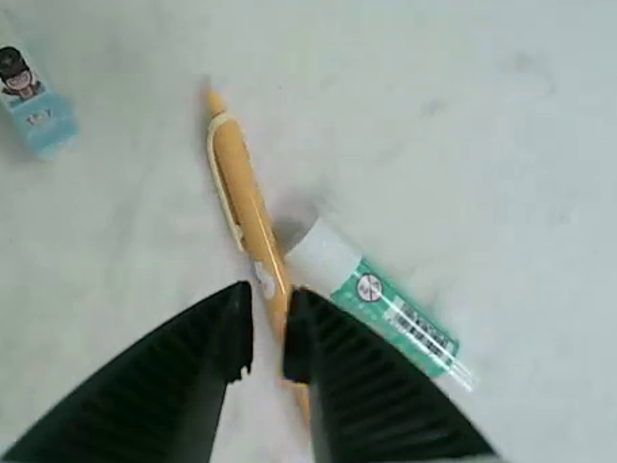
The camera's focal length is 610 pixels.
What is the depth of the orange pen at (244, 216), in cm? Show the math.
Physical span: about 1.4 cm
Endpoints: (228, 221), (264, 210)
Apparent span = sqrt((264 - 228)^2 + (221 - 210)^2) = 38 px
Distance = focal length * physical span / apparent span = 610 * 1.4 / 38 = 22.5 cm
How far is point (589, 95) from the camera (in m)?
0.258
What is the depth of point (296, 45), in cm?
23.5
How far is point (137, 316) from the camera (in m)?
0.219
